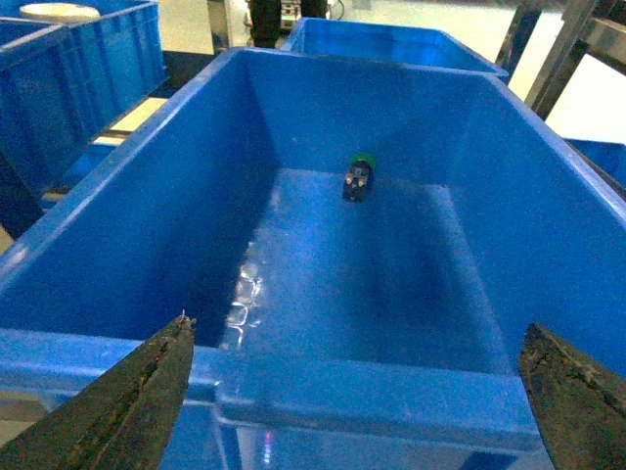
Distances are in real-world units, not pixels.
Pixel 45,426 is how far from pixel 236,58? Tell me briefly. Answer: About 51.1 cm apart.
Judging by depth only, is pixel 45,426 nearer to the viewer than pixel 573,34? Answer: Yes
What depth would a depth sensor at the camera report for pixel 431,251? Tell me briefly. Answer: I'd estimate 49.3 cm.
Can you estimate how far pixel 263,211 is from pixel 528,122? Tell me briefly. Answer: About 32.5 cm apart.
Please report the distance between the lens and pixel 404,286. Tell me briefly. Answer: I'd say 44.1 cm.
